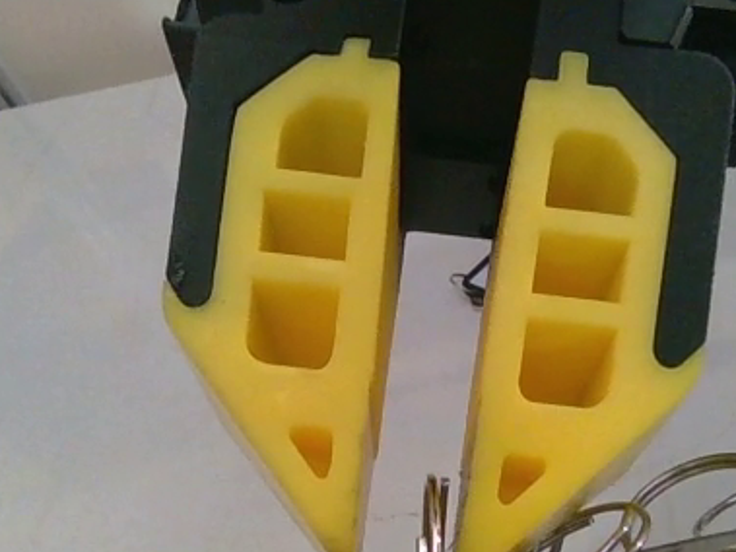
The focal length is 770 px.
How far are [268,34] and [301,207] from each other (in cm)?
2.4

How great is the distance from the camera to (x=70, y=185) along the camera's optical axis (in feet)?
2.053

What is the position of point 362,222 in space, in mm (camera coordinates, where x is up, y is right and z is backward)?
(6, -1, -96)

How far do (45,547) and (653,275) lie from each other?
35.8 cm

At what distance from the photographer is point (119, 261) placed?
1.723 ft

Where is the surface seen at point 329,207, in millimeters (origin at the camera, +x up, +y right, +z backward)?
(9, -5, -98)

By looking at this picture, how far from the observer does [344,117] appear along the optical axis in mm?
103

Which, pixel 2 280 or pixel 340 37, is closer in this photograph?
pixel 340 37

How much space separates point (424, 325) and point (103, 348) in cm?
19.9

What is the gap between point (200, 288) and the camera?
0.095 metres

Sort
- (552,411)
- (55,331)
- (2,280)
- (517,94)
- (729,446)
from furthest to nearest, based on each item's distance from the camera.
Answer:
1. (2,280)
2. (55,331)
3. (729,446)
4. (517,94)
5. (552,411)

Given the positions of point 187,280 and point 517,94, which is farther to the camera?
point 517,94

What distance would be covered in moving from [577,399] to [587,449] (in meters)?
0.016

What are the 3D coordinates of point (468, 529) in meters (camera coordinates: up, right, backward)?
(-0.030, 0.012, -0.087)

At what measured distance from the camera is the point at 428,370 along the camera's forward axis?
368 millimetres

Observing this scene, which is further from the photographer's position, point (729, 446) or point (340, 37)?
point (729, 446)

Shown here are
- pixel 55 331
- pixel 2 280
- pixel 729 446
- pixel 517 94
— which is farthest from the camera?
pixel 2 280

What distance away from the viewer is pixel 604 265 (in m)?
0.096

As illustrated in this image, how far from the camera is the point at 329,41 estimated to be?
10.4 cm

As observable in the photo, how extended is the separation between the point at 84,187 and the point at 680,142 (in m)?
0.584

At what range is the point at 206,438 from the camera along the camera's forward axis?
38.3cm

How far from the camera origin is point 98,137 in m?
0.675
